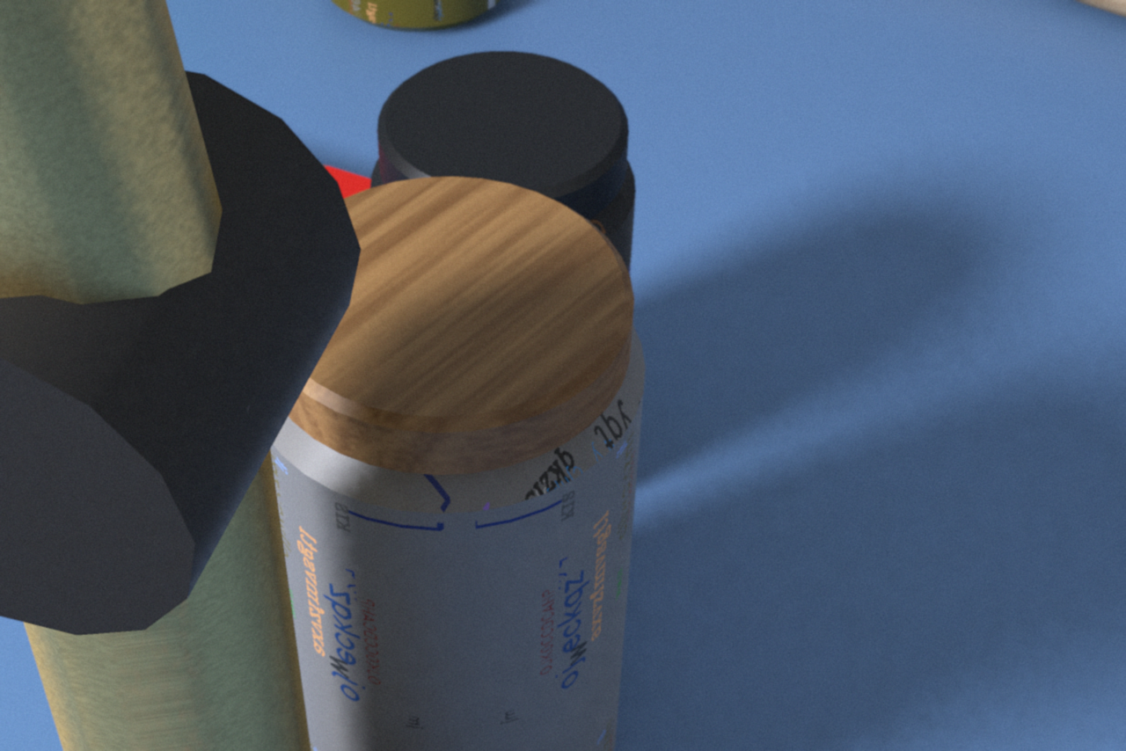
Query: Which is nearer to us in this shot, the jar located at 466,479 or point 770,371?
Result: the jar located at 466,479
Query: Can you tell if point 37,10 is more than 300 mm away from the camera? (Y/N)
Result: N
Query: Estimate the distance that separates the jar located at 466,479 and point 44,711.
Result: approx. 176 mm
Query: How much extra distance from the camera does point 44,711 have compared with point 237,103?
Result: approx. 192 mm
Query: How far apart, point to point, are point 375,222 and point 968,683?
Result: approx. 207 mm
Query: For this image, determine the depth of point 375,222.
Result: approx. 346 mm
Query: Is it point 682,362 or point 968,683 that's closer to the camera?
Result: point 968,683
